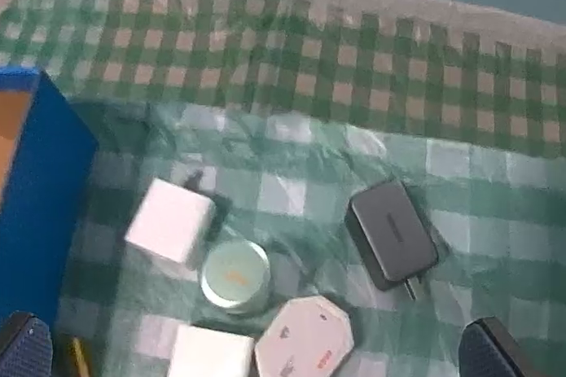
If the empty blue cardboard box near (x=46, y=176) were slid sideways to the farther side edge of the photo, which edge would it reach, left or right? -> right
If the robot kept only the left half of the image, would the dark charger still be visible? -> no
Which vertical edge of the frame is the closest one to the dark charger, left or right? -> right
